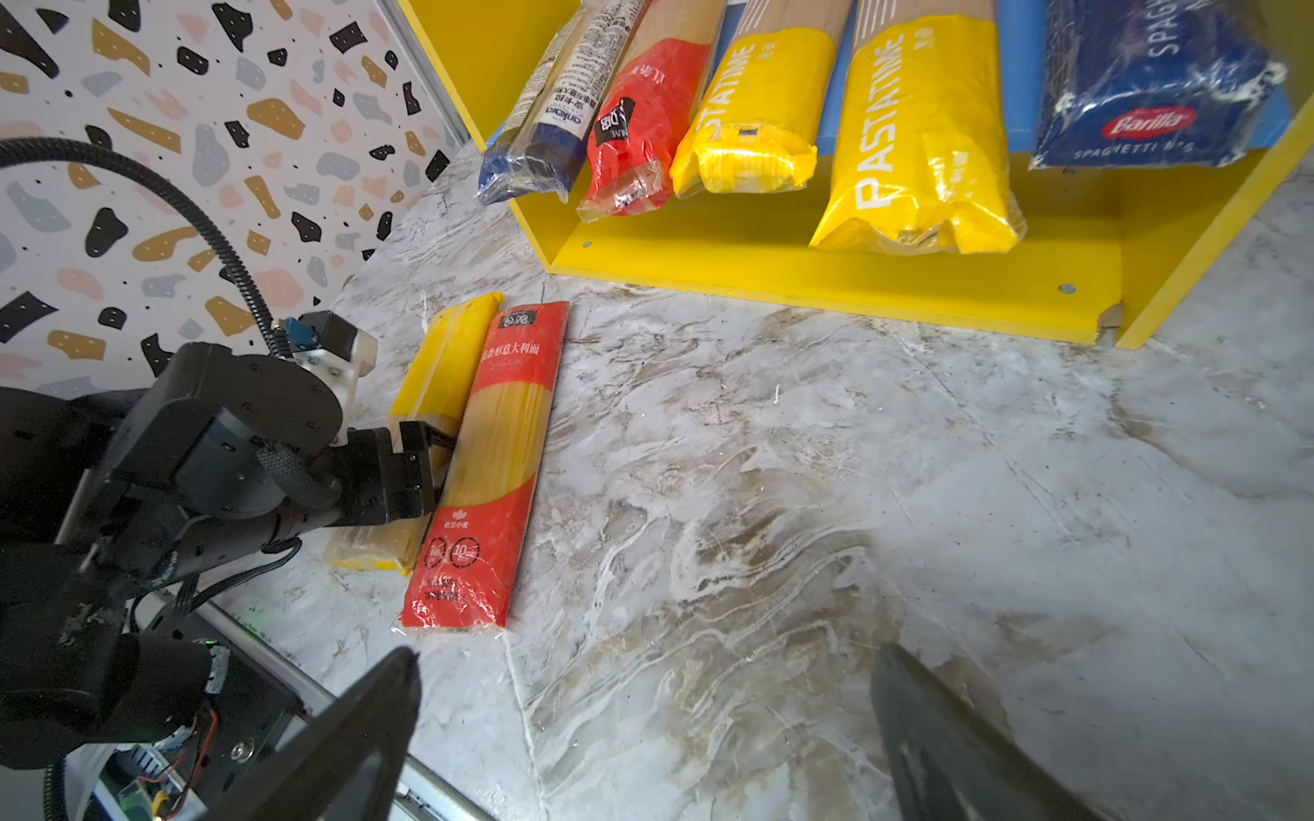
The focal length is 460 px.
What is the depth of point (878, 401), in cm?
33.8
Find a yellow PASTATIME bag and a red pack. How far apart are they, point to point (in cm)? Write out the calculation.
Yellow PASTATIME bag: pixel (750, 141), depth ≈ 24.8 cm
Red pack: pixel (458, 594), depth ≈ 32.0 cm
Offset across the image ≈ 31.6 cm
Depth offset = 32.0 − 24.8 = 7.2 cm
Straight-line distance = √(offset across the image² + depth offset²) = √(31.6² + 7.2²) = 32.4 cm
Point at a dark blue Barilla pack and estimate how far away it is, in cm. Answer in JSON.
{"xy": [1161, 72], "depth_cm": 17.9}
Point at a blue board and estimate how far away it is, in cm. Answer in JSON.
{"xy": [1028, 29], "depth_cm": 26.8}
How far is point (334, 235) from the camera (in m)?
0.691
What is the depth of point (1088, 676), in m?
0.232
